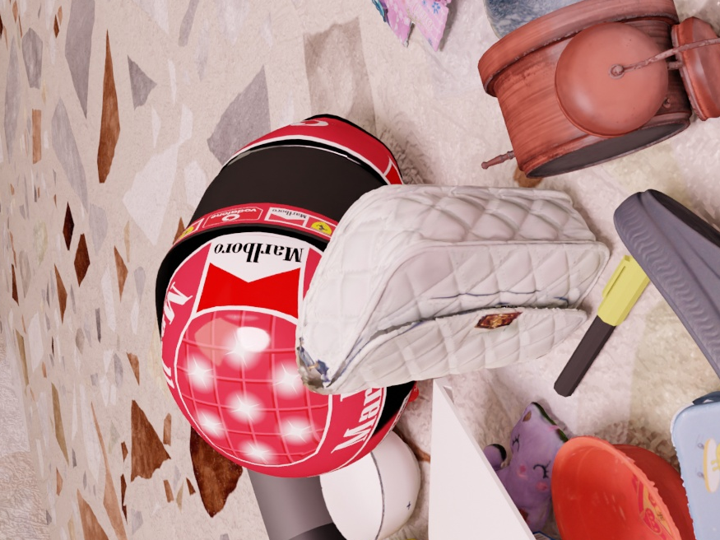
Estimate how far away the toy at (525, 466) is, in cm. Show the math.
Edges: (487, 444), (541, 530)
True span ≈ 7.7 cm
Apparent span = √((541 − 487)² + (530 − 444)²) = 102 px
Focal length ≈ 760 px
Depth = focal length × true span ÷ apparent span = 760 × 7.7 ÷ 102 = 57.4 cm
